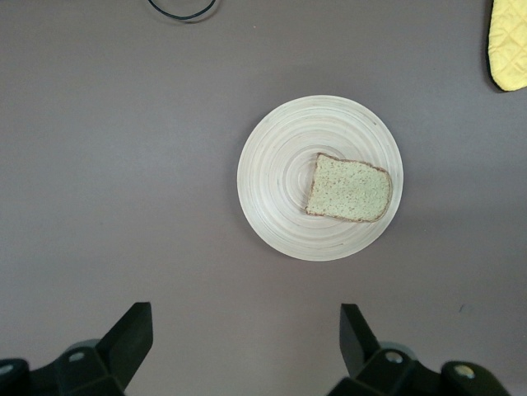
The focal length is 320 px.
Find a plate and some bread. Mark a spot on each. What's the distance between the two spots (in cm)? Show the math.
Plate: pixel (333, 125), depth ≈ 58.4 cm
Bread: pixel (350, 190), depth ≈ 58.5 cm
Difference across the image ≈ 12.1 cm
Depth difference = 58.5 − 58.4 = 0.1 cm
Distance = √(difference across the image² + depth difference²) = √(12.1² + 0.1²) = 12.1 cm
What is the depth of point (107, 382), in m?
0.09
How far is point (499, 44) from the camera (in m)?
0.57
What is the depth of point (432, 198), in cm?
61.8
